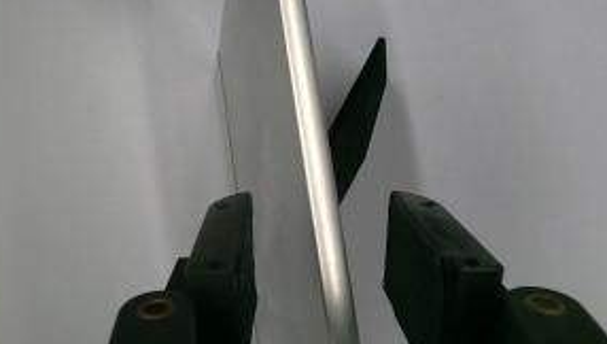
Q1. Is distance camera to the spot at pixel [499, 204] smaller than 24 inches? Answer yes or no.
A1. Yes.

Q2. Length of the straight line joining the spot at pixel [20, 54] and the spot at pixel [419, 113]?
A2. It's about 9.0 inches.

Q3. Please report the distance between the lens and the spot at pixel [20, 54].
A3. Somewhere near 10.2 inches.

